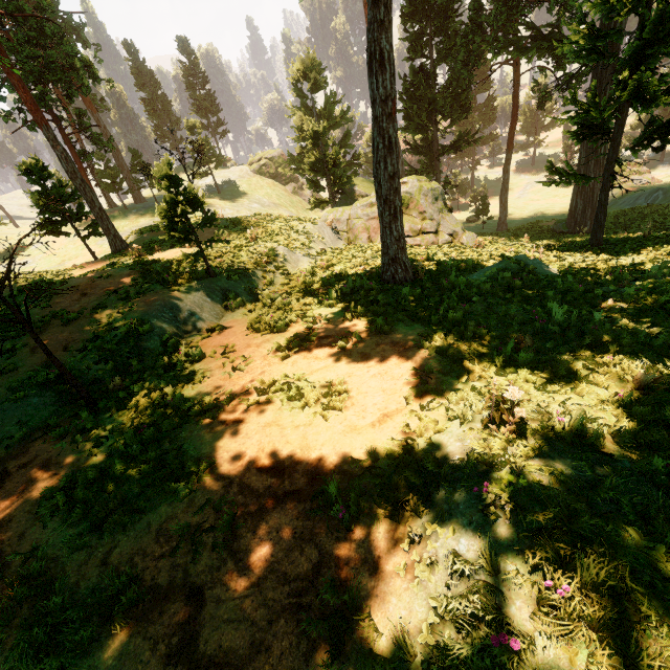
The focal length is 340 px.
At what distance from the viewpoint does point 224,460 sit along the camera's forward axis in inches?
209

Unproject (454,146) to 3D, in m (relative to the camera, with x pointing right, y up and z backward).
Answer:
(11.25, 17.73, -31.44)

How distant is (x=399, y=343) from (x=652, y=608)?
5.25 meters

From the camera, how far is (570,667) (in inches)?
84.4

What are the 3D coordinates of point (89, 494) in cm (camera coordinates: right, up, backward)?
(-364, -237, -497)

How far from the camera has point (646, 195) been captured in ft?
94.7

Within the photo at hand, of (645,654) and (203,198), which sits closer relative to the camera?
(645,654)

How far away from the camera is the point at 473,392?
5.13 meters

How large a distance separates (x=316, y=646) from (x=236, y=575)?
3.87ft

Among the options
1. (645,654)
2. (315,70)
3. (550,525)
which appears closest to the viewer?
(645,654)

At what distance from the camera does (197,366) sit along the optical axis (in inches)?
318

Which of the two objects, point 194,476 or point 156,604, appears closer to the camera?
point 156,604

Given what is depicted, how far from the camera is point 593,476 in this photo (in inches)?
130

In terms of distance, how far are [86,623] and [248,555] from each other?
1.71 meters

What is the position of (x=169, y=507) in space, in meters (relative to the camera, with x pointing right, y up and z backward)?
(-2.33, -2.41, -4.70)

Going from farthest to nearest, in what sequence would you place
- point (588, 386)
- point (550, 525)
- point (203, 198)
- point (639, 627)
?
point (203, 198), point (588, 386), point (550, 525), point (639, 627)

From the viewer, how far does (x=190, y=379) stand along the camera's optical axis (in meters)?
7.54

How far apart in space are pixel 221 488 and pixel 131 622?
63.7 inches

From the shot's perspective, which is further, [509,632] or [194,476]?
[194,476]

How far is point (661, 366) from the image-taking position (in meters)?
4.83

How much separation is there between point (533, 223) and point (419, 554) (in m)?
36.6

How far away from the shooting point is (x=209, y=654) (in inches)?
125

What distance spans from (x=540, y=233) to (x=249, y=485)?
31.2 m
